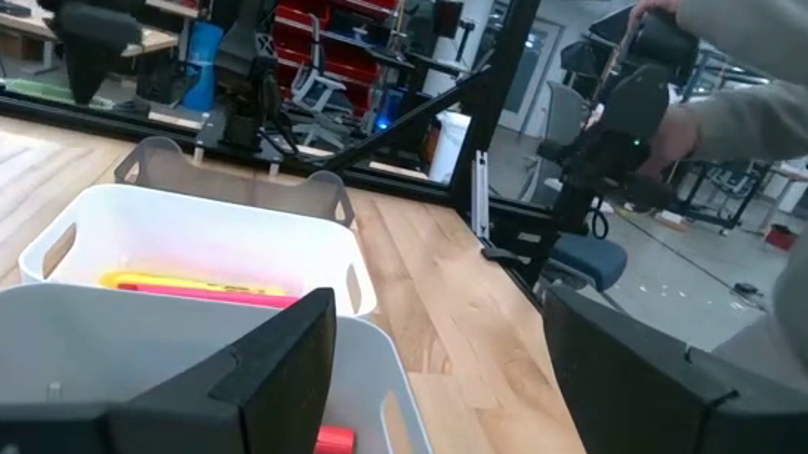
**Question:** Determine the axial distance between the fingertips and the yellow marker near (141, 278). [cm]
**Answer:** Approx. 23.8 cm.

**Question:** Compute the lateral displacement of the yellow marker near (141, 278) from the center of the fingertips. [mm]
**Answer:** Looks like 212 mm left.

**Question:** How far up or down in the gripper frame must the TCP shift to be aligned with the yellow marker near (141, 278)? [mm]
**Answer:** Go 107 mm down.

